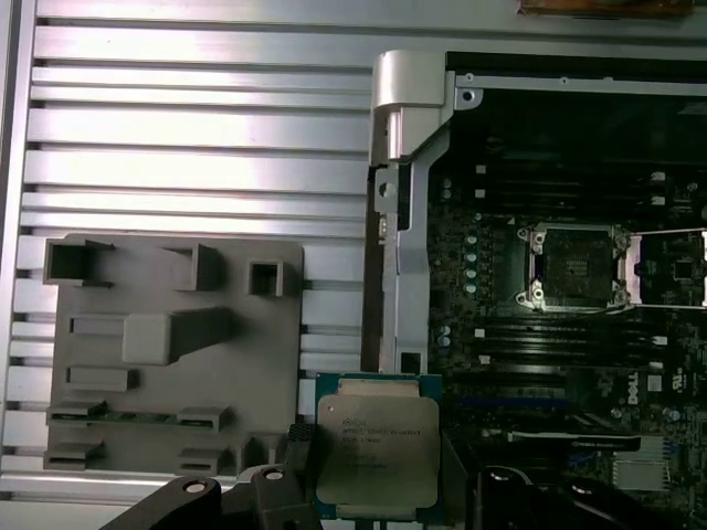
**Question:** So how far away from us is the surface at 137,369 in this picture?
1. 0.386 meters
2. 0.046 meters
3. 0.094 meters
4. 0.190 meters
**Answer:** 1

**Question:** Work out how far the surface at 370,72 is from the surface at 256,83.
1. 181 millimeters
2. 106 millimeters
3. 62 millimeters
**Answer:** 2

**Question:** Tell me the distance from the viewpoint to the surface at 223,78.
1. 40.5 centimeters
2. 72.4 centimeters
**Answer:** 1

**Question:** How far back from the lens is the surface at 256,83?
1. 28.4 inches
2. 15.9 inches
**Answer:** 2

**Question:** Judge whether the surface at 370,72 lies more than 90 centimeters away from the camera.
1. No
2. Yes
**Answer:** 1

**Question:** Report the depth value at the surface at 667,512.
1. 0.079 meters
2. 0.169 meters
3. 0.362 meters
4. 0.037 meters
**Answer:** 3

